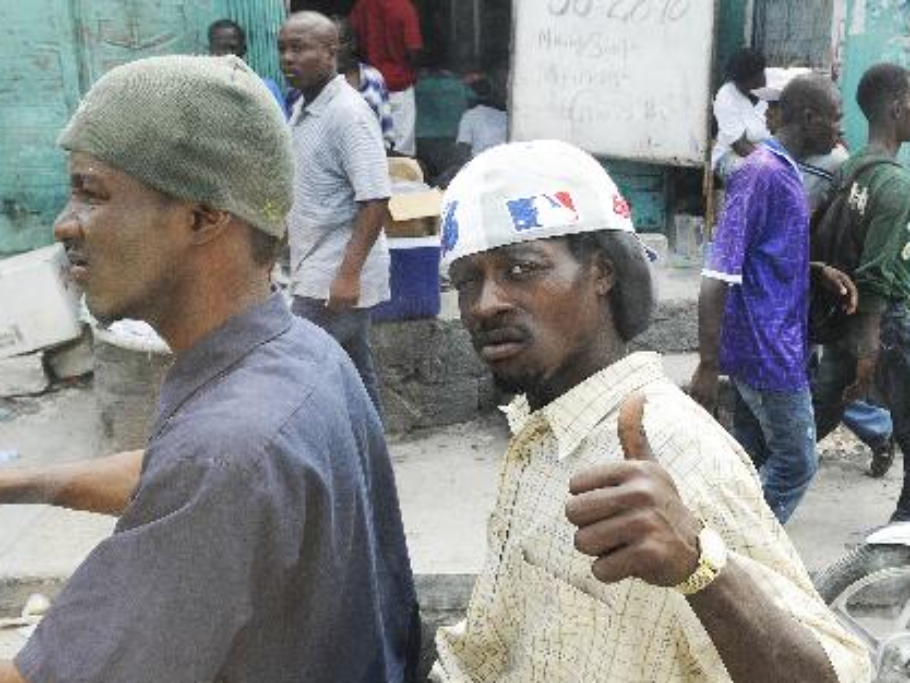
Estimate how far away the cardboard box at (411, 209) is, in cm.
569.9
